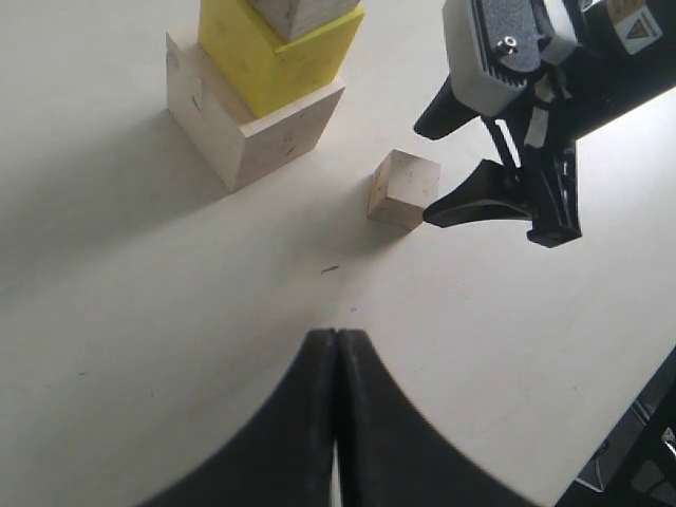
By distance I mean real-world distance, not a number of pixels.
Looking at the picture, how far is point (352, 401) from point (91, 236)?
291 mm

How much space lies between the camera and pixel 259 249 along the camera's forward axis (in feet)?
1.171

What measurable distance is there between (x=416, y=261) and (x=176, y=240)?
17.2cm

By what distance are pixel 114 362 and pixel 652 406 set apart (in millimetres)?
487

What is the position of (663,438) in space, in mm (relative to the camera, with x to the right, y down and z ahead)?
(315, 201, 504)

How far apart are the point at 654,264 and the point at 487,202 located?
0.878 ft

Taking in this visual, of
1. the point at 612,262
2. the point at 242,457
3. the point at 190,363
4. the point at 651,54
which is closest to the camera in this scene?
the point at 242,457

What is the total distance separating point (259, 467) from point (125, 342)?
10.84 inches

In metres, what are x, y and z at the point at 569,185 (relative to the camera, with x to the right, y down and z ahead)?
(0.111, -0.021, 0.248)

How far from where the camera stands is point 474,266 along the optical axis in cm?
40.1

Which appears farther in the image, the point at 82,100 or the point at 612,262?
the point at 612,262

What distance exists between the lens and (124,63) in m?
0.379

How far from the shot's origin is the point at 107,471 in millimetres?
287

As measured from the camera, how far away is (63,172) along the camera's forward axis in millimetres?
339

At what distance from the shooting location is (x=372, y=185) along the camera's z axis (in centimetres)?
39.6

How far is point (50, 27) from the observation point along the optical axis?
0.374m

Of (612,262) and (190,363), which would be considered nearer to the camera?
(190,363)

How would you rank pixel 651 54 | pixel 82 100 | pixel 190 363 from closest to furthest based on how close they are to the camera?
pixel 651 54
pixel 190 363
pixel 82 100

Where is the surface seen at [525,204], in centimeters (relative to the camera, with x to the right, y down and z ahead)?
(9.6, -1.3, 26.6)

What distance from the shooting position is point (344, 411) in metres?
0.092

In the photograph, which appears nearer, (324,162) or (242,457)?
(242,457)

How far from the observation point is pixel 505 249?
415 millimetres

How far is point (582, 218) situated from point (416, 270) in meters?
0.169
